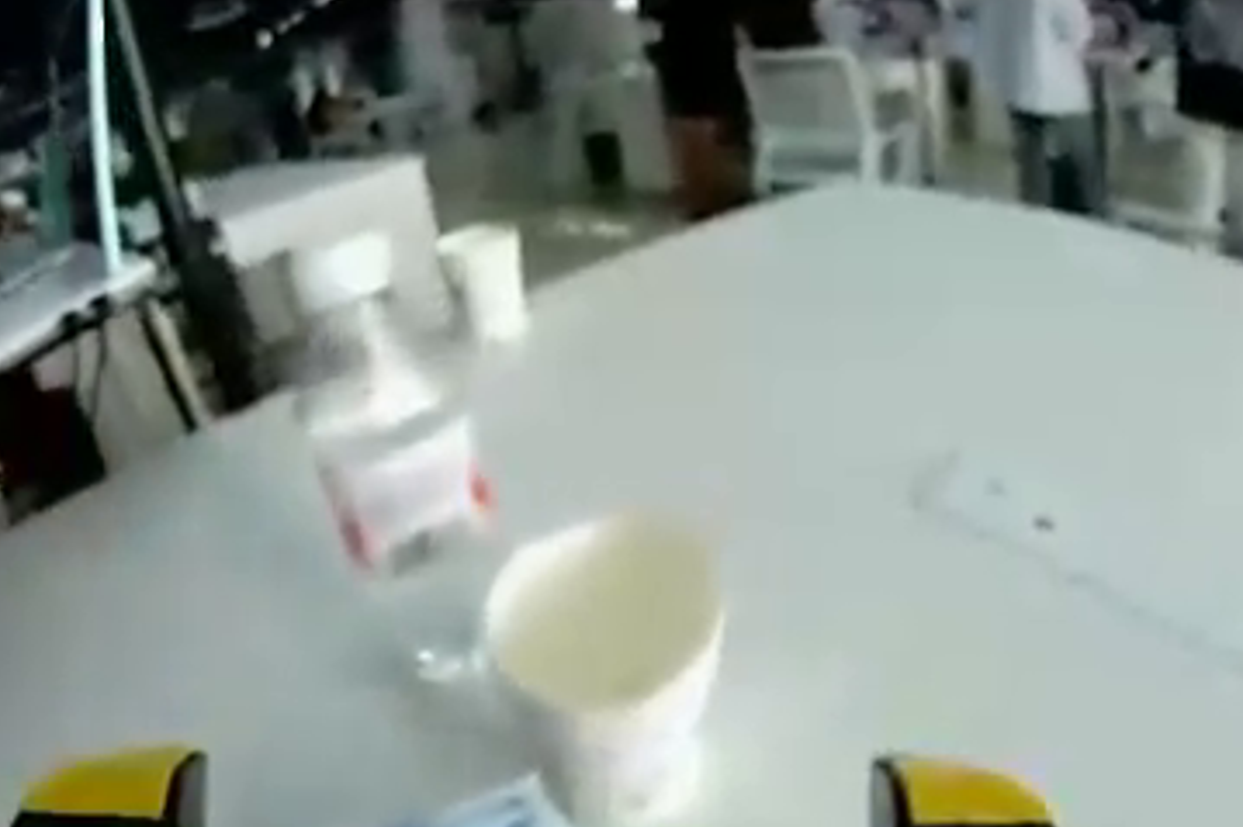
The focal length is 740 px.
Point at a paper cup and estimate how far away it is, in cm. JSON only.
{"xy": [604, 617], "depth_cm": 19.4}
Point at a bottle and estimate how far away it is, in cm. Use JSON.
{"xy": [389, 427], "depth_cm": 22.7}
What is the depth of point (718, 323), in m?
0.545
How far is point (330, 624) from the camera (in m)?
0.329
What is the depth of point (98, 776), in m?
0.083
